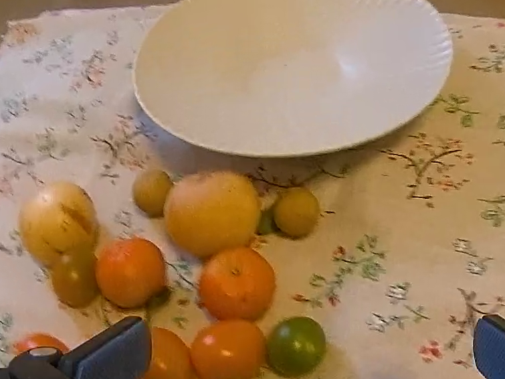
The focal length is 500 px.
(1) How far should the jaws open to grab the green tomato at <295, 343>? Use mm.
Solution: 27
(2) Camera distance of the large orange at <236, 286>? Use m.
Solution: 0.23
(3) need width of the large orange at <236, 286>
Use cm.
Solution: 4
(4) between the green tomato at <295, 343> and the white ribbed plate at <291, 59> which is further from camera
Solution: white ribbed plate
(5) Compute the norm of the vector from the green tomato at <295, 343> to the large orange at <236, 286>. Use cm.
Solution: 4
